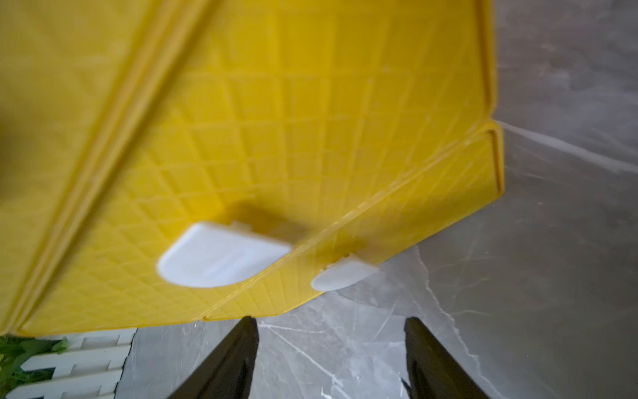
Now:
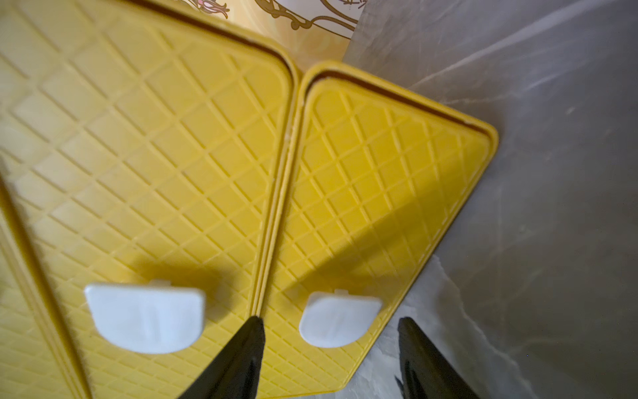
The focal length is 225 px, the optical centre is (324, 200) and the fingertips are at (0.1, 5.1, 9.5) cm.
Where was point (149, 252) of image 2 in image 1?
[259, 199]
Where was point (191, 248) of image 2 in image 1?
[295, 207]
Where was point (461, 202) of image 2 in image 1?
[454, 221]
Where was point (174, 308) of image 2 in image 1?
[260, 255]
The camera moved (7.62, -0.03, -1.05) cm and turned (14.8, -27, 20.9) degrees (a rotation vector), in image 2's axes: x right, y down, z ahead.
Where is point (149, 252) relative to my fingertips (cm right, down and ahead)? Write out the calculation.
Match in image 1: (259, 199)
Lens distortion: small
With the camera's turn undone = (259, 199) rotated by (-14.8, 27, -20.9) degrees = (380, 262)
Parallax in x = 380 - 149 = 231 px
Pixels from centre = 380 - 324 = 56 px
Depth = (focal length * move right - pixels from centre * move ahead) / parallax = (225 * 7.62 - 56 * (-1.05)) / 231 = (1714.5 - (-58.8)) / 231 = 1773.3 / 231 = 7.7 cm
Right of the camera = (x - centre x) * depth / focal length = (149 - 324) * 7.7 / 225 = -6.0 cm
Down from the camera = (y - centre y) * depth / focal length = (252 - 200) * 7.7 / 225 = 1.8 cm
Offset = (right, down, depth) - fingertips = (-6.0, 1.8, 7.7) - (0.1, 5.1, 9.5) = (-6.1, -3.3, -1.8) cm
Would closing now pinch that exact spot? no
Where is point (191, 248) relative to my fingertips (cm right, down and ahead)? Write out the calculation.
Match in image 1: (295, 207)
Lens distortion: small
With the camera's turn undone = (295, 207) rotated by (-14.8, 27, -20.9) degrees = (420, 259)
Parallax in x = 420 - 191 = 229 px
Pixels from centre = 420 - 324 = 96 px
Depth = (focal length * move right - pixels from centre * move ahead) / parallax = (225 * 7.62 - 96 * (-1.05)) / 229 = (1714.5 - (-100.8)) / 229 = 1815.3 / 229 = 7.9 cm
Right of the camera = (x - centre x) * depth / focal length = (191 - 324) * 7.9 / 225 = -4.7 cm
Down from the camera = (y - centre y) * depth / focal length = (248 - 200) * 7.9 / 225 = 1.7 cm
Offset = (right, down, depth) - fingertips = (-4.7, 1.7, 7.9) - (0.1, 5.1, 9.5) = (-4.8, -3.4, -1.6) cm
Would closing now pinch that exact spot? no
